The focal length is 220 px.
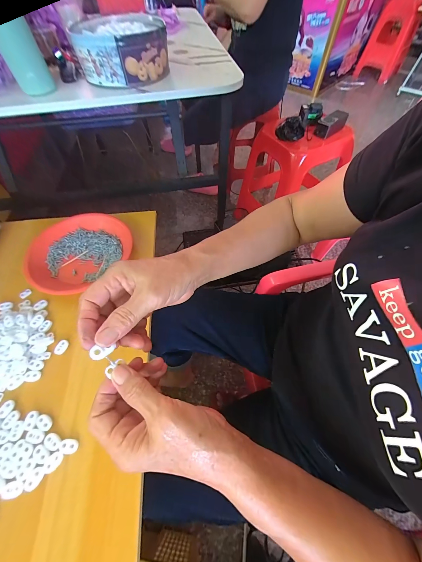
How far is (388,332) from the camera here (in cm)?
18.5

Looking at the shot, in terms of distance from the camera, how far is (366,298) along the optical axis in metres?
0.202

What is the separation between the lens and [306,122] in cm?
83.2

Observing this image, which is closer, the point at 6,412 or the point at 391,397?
the point at 391,397

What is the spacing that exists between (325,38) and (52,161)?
2.282m

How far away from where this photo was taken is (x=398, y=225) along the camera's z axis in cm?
18.4

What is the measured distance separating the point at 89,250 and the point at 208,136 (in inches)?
36.89

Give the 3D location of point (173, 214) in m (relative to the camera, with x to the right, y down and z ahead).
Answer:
(-0.214, -0.378, 1.265)

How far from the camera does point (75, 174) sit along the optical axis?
1197 mm

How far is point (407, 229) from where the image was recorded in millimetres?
177

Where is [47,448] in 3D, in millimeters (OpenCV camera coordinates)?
(-208, 213, 281)

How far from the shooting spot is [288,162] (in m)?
0.806

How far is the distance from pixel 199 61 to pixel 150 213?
0.414m

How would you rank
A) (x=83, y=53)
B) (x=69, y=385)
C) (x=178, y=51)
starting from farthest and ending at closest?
(x=178, y=51) → (x=83, y=53) → (x=69, y=385)

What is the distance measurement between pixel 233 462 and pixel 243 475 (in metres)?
0.012

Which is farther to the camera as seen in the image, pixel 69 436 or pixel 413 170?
pixel 69 436

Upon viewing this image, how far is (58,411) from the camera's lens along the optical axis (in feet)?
1.006

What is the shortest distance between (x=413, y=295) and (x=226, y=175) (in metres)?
1.241

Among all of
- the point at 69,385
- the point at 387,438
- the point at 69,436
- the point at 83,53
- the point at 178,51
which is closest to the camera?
the point at 387,438

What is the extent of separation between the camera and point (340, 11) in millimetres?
1470

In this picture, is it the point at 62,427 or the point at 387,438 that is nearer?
the point at 387,438

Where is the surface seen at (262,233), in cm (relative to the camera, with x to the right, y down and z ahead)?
(7.6, -7.1, 32.7)

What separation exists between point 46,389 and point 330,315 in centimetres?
40.7
